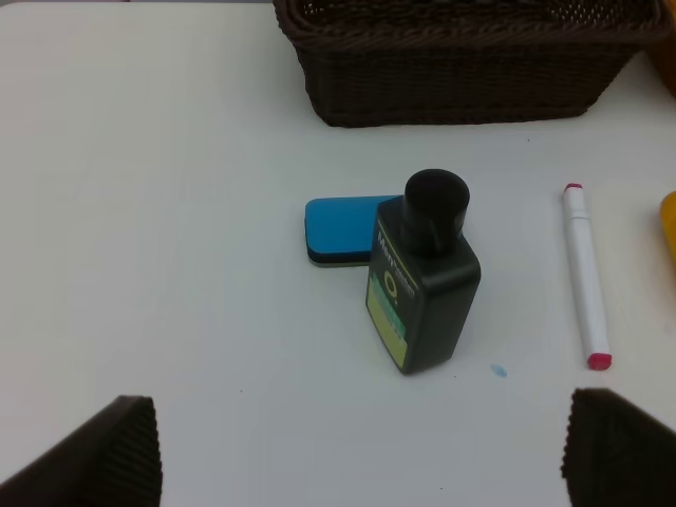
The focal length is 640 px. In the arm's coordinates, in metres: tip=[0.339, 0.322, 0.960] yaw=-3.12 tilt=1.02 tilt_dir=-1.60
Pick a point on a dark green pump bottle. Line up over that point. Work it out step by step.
Dark green pump bottle: pixel (424, 268)
Going straight down, the gripper lands: below the picture
Gap right in the picture ≈ 0.052 m
Gap up in the picture ≈ 0.135 m
Picture right, in the arm's axes = (cos(yaw), sin(yaw)) = (cos(-3.12), sin(-3.12)) = (-1.000, -0.022)
Picture up, in the arm's axes = (-sin(yaw), cos(yaw)) = (0.022, -1.000)
Move = gap right × picture right + gap up × picture up = 0.052 × (-1.000, -0.022) + 0.135 × (0.022, -1.000) = (-0.049, -0.136) m
Goal = tip + move = (0.339, 0.322) + (-0.049, -0.136) = (0.290, 0.186) m
Length of the move = √((-0.049)² + (-0.136)²) = 0.145 m
Lined up before moving (within 0.02 m)? 0.145 ≥ 0.02, so no
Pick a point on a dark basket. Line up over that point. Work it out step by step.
Dark basket: pixel (383, 62)
Going straight down, the gripper lands: below the picture
Gap right in the picture ≈ 0.043 m
Gap up in the picture ≈ 0.329 m
Picture right, in the arm's axes = (cos(yaw), sin(yaw)) = (cos(-3.12), sin(-3.12)) = (-1.000, -0.022)
Picture up, in the arm's axes = (-sin(yaw), cos(yaw)) = (0.022, -1.000)
Move = gap right × picture right + gap up × picture up = 0.043 × (-1.000, -0.022) + 0.329 × (0.022, -1.000) = (-0.036, -0.330) m
Goal = tip + move = (0.339, 0.322) + (-0.036, -0.330) = (0.303, -0.008) m
Length of the move = √((-0.036)² + (-0.330)²) = 0.332 m
Lined up before moving (within 0.02 m)? 0.332 ≥ 0.02, so no
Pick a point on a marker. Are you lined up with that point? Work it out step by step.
Marker: pixel (578, 227)
Going straight down, the gripper lands: below the picture
Gap right in the picture ≈ 0.188 m
Gap up in the picture ≈ 0.236 m
Picture right, in the arm's axes = (cos(yaw), sin(yaw)) = (cos(-3.12), sin(-3.12)) = (-1.000, -0.022)
Picture up, in the arm's axes = (-sin(yaw), cos(yaw)) = (0.022, -1.000)
Move = gap right × picture right + gap up × picture up = 0.188 × (-1.000, -0.022) + 0.236 × (0.022, -1.000) = (-0.183, -0.240) m
Goal = tip + move = (0.339, 0.322) + (-0.183, -0.240) = (0.156, 0.082) m
Length of the move = √((-0.183)² + (-0.240)²) = 0.302 m
Lined up (within 0.02 m)? 0.302 ≥ 0.02, so no
